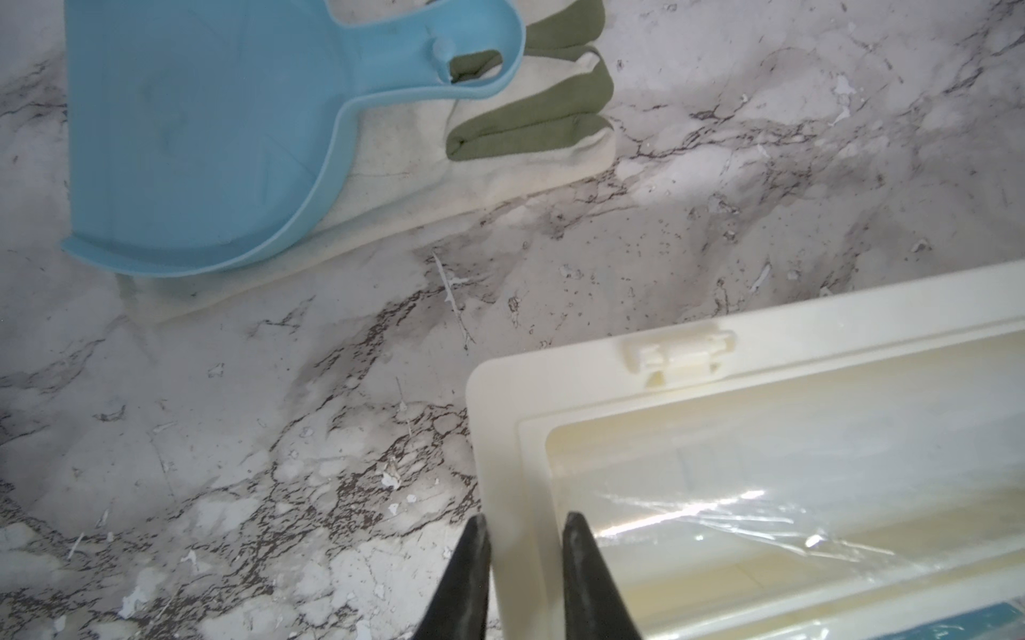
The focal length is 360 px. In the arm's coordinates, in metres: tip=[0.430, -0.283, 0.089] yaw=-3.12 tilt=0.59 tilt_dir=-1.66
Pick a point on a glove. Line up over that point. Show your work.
Glove: at (498, 155)
Where the gripper would land: (517, 529)
Error right in the picture ≈ -0.004 m
Error up in the picture ≈ 0.134 m
Picture right, in the arm's axes = (cos(yaw), sin(yaw)) = (cos(-3.12), sin(-3.12)) = (-1.000, -0.022)
Picture up, in the arm's axes = (-sin(yaw), cos(yaw)) = (0.022, -1.000)
Move = error right * picture right + error up * picture up = -0.004 * (-1.000, -0.022) + 0.134 * (0.022, -1.000) = (0.007, -0.134) m
New position = tip + move = (0.430, -0.283) + (0.007, -0.134) = (0.437, -0.417) m
Length of the move = sqrt(0.007^2 + (-0.134)^2) = 0.134 m
Lined up before the move (within 0.02 m)? 0.134 >= 0.02, so no
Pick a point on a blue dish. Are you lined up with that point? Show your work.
Blue dish: at (194, 128)
Where the gripper would land: (517, 529)
Error right in the picture ≈ -0.142 m
Error up in the picture ≈ 0.141 m
Picture right, in the arm's axes = (cos(yaw), sin(yaw)) = (cos(-3.12), sin(-3.12)) = (-1.000, -0.022)
Picture up, in the arm's axes = (-sin(yaw), cos(yaw)) = (0.022, -1.000)
Move = error right * picture right + error up * picture up = -0.142 * (-1.000, -0.022) + 0.141 * (0.022, -1.000) = (0.145, -0.138) m
New position = tip + move = (0.430, -0.283) + (0.145, -0.138) = (0.575, -0.421) m
Length of the move = sqrt(0.145^2 + (-0.138)^2) = 0.200 m
Lined up (within 0.02 m)? 0.200 >= 0.02, so no
